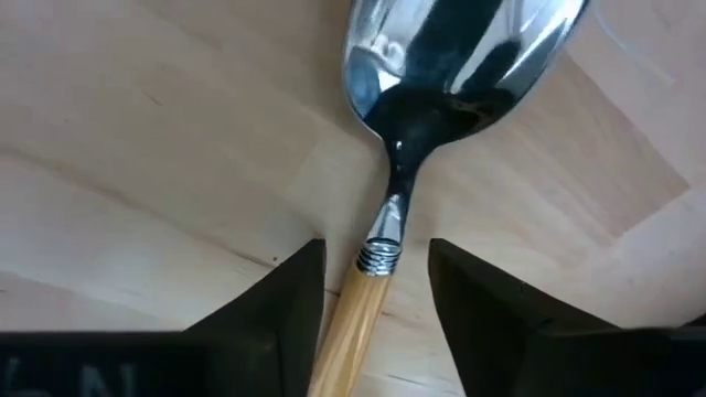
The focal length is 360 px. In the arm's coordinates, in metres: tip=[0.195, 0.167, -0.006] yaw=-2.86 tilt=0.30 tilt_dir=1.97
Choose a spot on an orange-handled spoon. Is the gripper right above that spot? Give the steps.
Orange-handled spoon: pixel (388, 221)
Where the gripper would land: (385, 256)
Gap right in the image ≈ -0.001 m
Gap up in the image ≈ 0.019 m
Image right, in the arm's axes = (cos(yaw), sin(yaw)) = (cos(-2.86), sin(-2.86)) = (-0.961, -0.278)
Image up, in the arm's axes = (-sin(yaw), cos(yaw)) = (0.278, -0.961)
Move = gap right × image right + gap up × image up = -0.001 × (-0.961, -0.278) + 0.019 × (0.278, -0.961) = (0.006, -0.018) m
New position = tip + move = (0.195, 0.167) + (0.006, -0.018) = (0.201, 0.149) m
Length of the move = √(0.006² + (-0.018)²) = 0.019 m
Lined up (within 0.02 m)? 0.019 < 0.02, so yes
